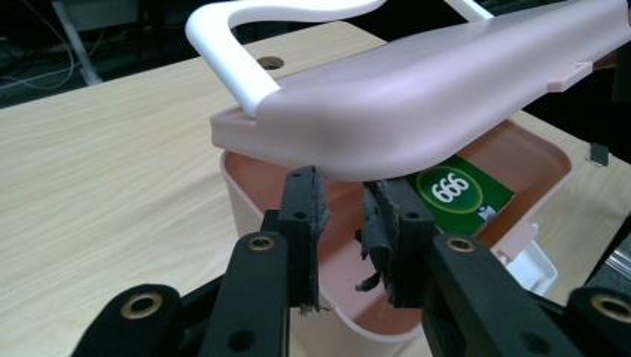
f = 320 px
Prompt: What's the distance from my viewpoint to the surface at (73, 332)?
Response: 24.8cm

Prompt: Find the lid. Give the pixel, then the depth in centimeters.
Response: (415, 95), 9.4cm

